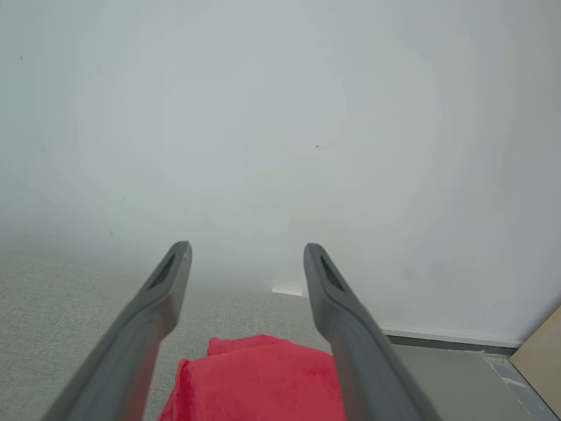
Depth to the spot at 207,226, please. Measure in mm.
approx. 627 millimeters
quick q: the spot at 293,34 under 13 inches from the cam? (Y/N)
N
